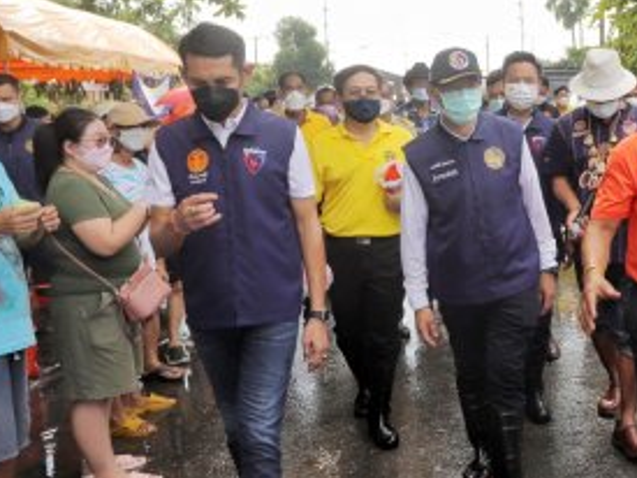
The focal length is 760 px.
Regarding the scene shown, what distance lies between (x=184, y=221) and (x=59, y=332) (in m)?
1.52

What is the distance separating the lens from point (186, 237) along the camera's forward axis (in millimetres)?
3400

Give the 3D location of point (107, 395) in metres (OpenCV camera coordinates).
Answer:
(-0.99, 0.77, 4.41)

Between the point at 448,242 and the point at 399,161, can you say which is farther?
the point at 399,161

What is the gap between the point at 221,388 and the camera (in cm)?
347

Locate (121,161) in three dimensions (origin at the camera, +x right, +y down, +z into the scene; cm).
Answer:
(-123, -54, 563)

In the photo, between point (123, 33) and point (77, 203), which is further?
point (123, 33)

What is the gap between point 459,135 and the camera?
3.62 metres

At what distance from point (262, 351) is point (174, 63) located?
812 cm

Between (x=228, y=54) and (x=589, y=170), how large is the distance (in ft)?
8.56

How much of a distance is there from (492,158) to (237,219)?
1.18 meters

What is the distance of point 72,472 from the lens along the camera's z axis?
16.2ft

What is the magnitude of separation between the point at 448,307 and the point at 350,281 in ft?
3.61

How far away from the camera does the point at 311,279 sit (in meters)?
3.49

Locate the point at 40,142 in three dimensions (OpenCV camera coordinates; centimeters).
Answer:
(-150, -58, 497)

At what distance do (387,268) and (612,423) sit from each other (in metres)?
1.70

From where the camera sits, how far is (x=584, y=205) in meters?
4.89

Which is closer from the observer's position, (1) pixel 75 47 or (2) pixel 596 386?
(2) pixel 596 386

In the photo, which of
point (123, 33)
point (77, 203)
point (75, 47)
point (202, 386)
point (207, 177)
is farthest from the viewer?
point (123, 33)

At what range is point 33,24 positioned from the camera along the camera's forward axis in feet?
25.8

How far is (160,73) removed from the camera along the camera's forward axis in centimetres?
1023

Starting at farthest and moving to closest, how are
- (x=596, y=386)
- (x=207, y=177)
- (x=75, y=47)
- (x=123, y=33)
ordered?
(x=123, y=33) → (x=75, y=47) → (x=596, y=386) → (x=207, y=177)

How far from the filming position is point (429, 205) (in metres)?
3.66
